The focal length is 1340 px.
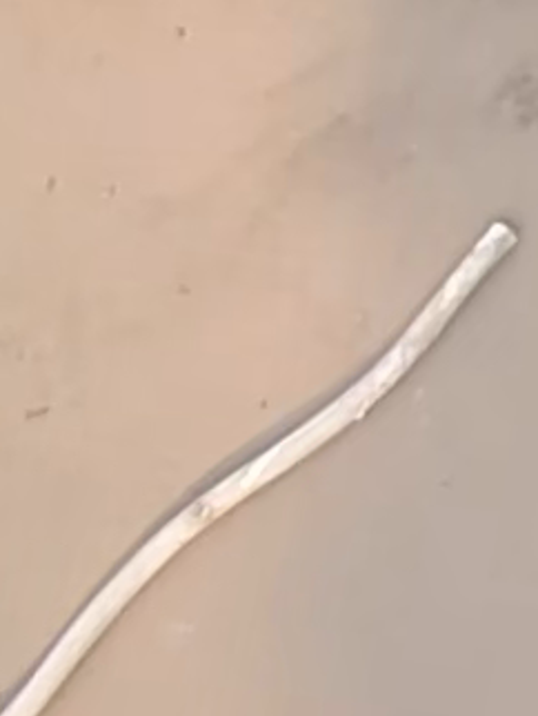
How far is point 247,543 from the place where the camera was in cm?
41.7

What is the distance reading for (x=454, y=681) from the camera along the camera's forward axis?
1.339ft

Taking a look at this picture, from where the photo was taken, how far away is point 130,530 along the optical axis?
418 mm

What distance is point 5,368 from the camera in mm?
444

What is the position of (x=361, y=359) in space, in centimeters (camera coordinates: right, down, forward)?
(3.0, 0.1, 43.7)

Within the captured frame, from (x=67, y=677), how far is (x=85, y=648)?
0.01 meters

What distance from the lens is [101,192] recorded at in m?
0.46

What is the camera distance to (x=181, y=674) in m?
0.41

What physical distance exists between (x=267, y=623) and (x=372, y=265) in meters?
0.12

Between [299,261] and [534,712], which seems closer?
[534,712]

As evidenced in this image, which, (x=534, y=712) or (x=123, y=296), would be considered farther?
(x=123, y=296)

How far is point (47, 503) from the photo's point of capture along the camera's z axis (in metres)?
0.42

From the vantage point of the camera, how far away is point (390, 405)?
43.2 cm

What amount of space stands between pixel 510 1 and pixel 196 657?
0.834ft

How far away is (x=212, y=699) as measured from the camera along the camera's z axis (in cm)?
40.8

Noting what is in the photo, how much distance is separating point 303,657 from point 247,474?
0.06m

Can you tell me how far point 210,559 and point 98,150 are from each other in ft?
0.48

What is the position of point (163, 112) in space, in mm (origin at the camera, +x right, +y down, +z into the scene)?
(-36, -84, 470)

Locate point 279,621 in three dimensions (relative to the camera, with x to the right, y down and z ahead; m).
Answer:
(0.003, 0.082, 0.412)

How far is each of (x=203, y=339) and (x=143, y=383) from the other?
0.081ft
